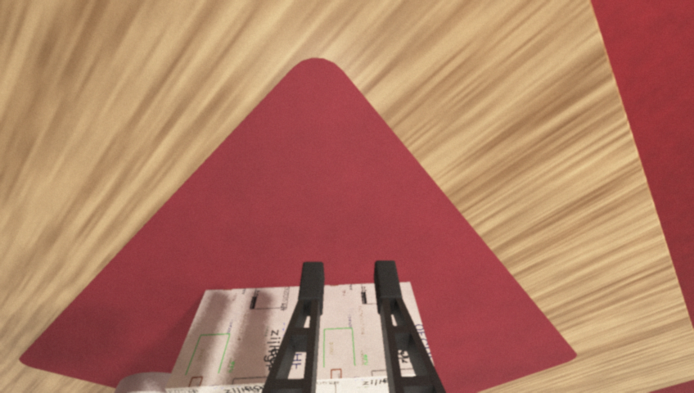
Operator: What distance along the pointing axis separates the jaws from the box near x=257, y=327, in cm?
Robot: 2.8cm
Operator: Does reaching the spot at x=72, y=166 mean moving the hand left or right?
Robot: Left
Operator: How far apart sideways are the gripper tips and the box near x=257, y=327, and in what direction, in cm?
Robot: Left by 6.1cm
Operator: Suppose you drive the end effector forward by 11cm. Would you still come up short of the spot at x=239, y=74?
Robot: No
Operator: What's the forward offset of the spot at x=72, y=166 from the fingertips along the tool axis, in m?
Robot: 0.059m
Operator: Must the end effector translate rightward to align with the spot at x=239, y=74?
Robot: No
